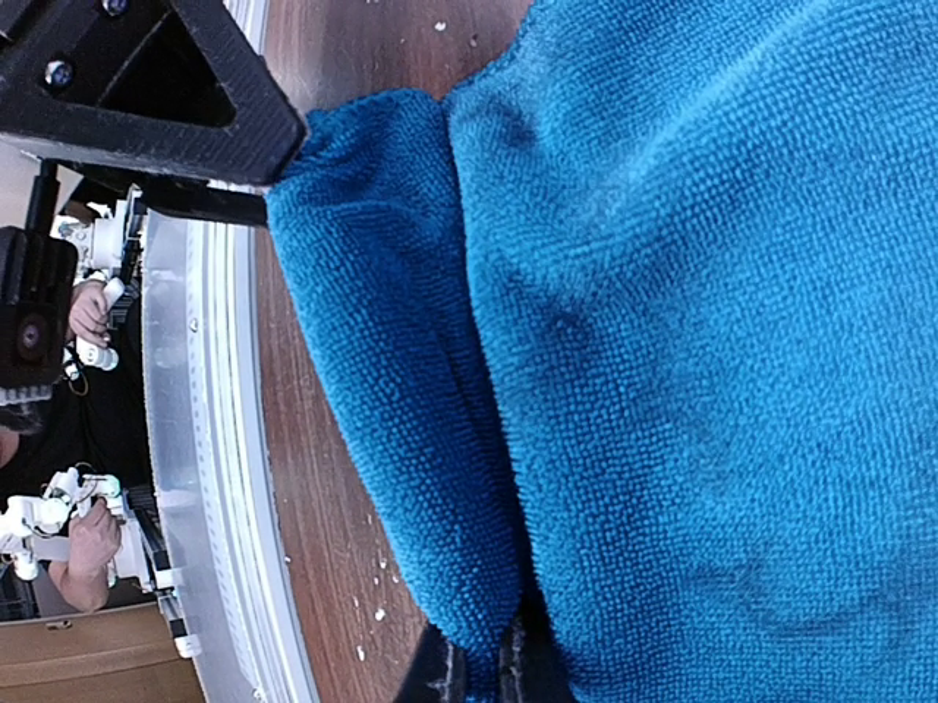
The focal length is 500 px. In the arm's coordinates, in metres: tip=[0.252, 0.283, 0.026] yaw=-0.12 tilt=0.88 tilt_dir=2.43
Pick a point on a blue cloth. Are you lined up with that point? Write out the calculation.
Blue cloth: at (655, 235)
Spot straight below the gripper: (494, 609)
Offset right in the image ≈ 0.037 m
Offset up in the image ≈ 0.070 m
Image right, in the arm's axes = (cos(yaw), sin(yaw)) = (cos(-0.12), sin(-0.12)) = (0.993, -0.120)
Image up, in the arm's axes = (-sin(yaw), cos(yaw)) = (0.120, 0.993)
Move = offset right × image right + offset up × image up = 0.037 × (0.993, -0.120) + 0.070 × (0.120, 0.993) = (0.045, 0.065) m
Target = tip + move = (0.252, 0.283) + (0.045, 0.065) = (0.297, 0.348) m
Length of the move = √(0.045² + 0.065²) = 0.079 m
Lined up (within 0.02 m)? 0.079 ≥ 0.02, so no
